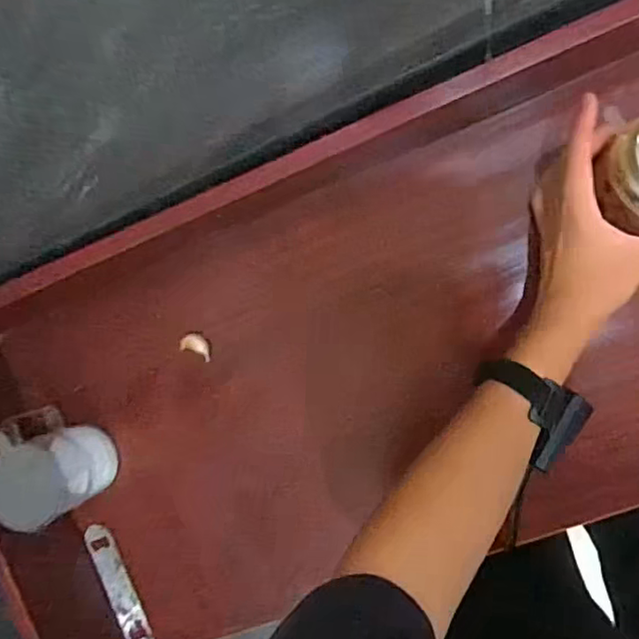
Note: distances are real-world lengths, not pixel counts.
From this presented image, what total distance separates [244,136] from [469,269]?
0.258 metres

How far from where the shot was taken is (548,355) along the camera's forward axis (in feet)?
1.464

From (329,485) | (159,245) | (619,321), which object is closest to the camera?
(619,321)

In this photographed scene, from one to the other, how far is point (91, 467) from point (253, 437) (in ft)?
0.537

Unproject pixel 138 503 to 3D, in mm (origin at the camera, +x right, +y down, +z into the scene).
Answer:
(-196, 206, 707)

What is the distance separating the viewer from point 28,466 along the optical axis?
64.9 cm

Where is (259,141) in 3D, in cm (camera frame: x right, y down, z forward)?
(-4.3, -14.0, 49.4)

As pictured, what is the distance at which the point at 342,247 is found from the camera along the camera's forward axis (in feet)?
2.050

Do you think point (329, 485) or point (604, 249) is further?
point (329, 485)

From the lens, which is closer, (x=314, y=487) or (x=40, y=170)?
(x=40, y=170)

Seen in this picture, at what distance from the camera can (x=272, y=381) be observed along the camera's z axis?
2.177 feet

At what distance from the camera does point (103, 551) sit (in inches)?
27.74

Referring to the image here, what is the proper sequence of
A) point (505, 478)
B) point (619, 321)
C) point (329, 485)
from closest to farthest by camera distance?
point (505, 478) < point (619, 321) < point (329, 485)

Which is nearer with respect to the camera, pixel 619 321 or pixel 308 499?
pixel 619 321

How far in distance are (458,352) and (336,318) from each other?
0.437 ft

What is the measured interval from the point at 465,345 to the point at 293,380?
7.38 inches

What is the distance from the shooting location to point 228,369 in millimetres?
659

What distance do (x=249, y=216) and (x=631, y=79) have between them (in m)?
0.370

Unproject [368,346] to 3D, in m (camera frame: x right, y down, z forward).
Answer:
(0.056, 0.029, 0.642)

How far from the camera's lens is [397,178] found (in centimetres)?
59.9

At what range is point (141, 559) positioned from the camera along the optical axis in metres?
0.707

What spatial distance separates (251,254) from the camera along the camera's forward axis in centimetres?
61.9

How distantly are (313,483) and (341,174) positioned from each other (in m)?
0.335
